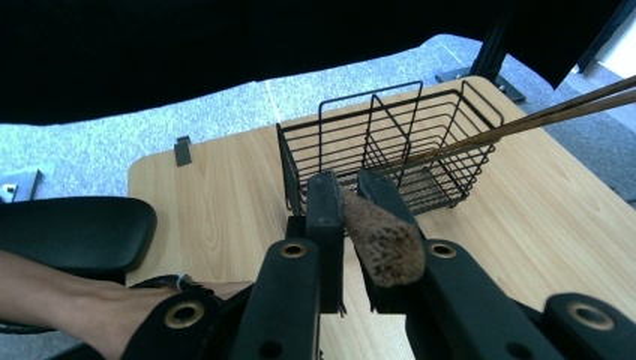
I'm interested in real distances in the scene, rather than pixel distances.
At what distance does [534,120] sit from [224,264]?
1.097ft

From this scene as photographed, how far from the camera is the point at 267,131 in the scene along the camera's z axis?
0.50 meters

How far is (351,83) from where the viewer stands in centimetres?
159.8

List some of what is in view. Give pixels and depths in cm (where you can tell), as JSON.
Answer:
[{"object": "basket", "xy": [390, 143]}, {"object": "chopsticks", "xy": [542, 114], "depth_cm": 26.1}]

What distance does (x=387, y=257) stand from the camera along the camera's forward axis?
0.07 meters

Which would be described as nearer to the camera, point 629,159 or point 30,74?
point 30,74

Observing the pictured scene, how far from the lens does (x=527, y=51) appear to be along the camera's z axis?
4.255 feet

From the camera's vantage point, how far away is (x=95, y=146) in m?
1.37

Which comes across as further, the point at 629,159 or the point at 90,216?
the point at 629,159

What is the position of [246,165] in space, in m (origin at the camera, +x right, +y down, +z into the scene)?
(-0.099, -0.019, 0.458)

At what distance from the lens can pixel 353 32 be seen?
1264 millimetres

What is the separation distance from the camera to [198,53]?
1.13 metres

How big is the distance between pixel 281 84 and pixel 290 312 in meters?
1.62

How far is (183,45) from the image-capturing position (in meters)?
1.10

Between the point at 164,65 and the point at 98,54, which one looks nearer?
the point at 98,54

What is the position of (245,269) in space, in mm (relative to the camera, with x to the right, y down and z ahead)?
(-81, 101, 365)

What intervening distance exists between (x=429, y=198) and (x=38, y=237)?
1.511ft

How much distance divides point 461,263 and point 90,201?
442mm
